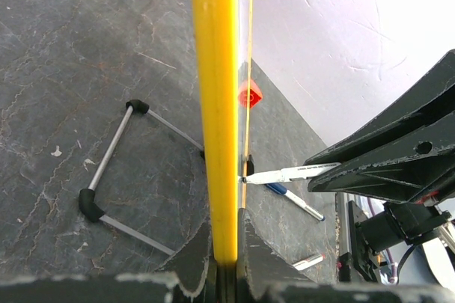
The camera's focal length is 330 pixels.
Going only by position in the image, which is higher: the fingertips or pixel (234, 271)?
The fingertips are higher in the image.
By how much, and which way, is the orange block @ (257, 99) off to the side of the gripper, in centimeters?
4.5 cm to the right, more or less.
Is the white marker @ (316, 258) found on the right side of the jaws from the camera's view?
yes
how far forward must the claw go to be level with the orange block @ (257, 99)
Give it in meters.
About 0.374 m.
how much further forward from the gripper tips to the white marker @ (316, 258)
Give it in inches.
The white marker @ (316, 258) is 4.4 in ahead.
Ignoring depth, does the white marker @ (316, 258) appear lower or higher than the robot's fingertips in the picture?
The white marker @ (316, 258) is lower in the picture.
